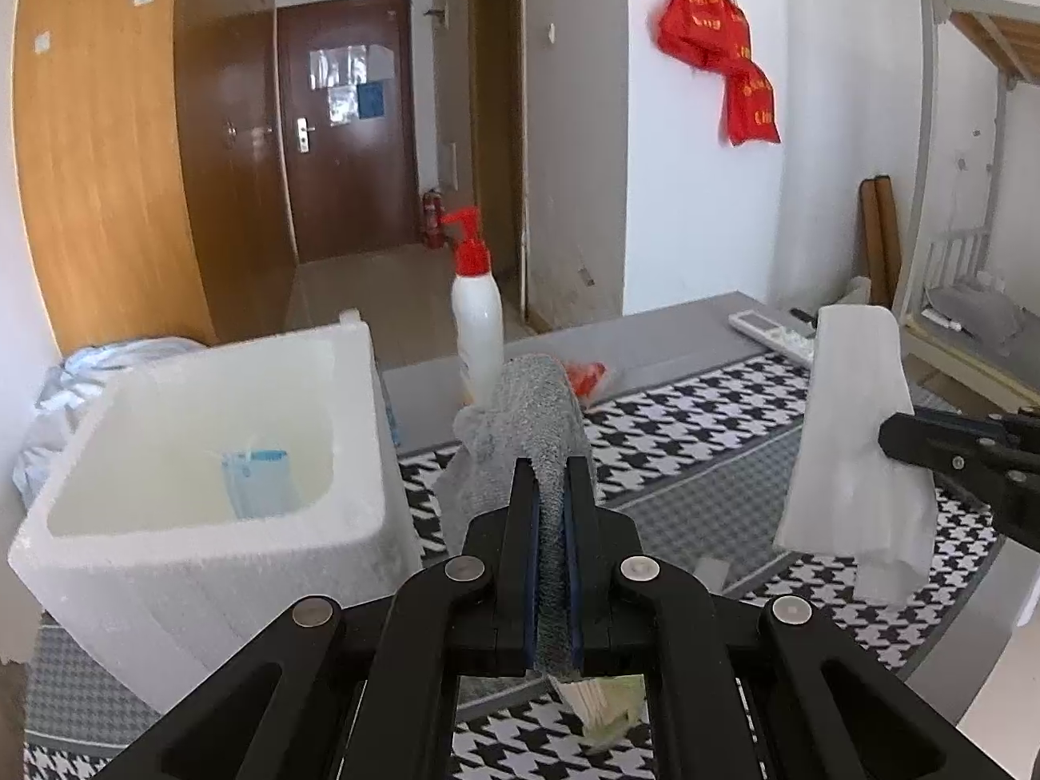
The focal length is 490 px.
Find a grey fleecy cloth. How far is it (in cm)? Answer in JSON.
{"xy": [534, 414], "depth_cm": 12.2}
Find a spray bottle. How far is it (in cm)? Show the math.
Pixel: (476, 298)
Edge pixels: (452, 309), (501, 302)
Size in pixels = √((501 - 452)² + (309 - 302)²) = 49 px
Actual size ≈ 3.9 cm
Distance from the camera = focal length × actual size / size in pixels = 490 × 3.9 / 49 = 39.0 cm
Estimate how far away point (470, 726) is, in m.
0.203
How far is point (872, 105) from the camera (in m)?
1.734
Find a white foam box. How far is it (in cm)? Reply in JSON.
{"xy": [178, 594], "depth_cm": 11.7}
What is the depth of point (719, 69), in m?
1.309
